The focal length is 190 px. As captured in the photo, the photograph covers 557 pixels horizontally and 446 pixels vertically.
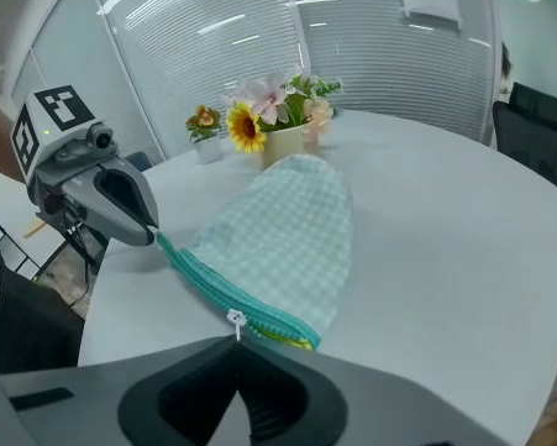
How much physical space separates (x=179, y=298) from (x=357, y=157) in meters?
0.401

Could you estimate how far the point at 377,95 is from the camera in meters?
0.889

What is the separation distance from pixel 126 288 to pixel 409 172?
18.88 inches

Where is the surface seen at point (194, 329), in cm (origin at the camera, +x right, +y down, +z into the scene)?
(-7.3, 9.4, 13.8)

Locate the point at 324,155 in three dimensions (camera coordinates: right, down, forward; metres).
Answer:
(0.101, -0.149, 0.408)

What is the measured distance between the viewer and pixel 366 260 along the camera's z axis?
0.588ft

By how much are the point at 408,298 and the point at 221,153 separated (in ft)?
1.776

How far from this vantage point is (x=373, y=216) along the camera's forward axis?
23.0 centimetres

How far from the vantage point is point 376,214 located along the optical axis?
9.18 inches

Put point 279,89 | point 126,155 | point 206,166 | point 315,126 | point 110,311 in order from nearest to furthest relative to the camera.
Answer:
point 110,311 < point 279,89 < point 315,126 < point 206,166 < point 126,155

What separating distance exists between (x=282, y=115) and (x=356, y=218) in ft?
0.695

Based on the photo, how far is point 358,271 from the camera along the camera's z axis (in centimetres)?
16.9

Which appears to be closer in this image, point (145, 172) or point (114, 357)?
point (114, 357)

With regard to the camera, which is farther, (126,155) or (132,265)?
(126,155)

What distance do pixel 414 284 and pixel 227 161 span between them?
1.585 ft

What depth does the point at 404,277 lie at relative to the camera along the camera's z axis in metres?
0.160

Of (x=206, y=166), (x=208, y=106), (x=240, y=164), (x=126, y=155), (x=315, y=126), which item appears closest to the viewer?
(x=315, y=126)

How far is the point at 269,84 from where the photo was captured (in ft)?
0.860

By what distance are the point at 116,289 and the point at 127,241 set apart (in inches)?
3.85

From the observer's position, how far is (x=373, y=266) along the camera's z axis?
173mm

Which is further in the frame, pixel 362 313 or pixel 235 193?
pixel 235 193

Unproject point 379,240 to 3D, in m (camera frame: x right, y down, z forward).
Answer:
(0.111, 0.017, 0.198)

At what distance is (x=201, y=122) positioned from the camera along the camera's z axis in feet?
1.453
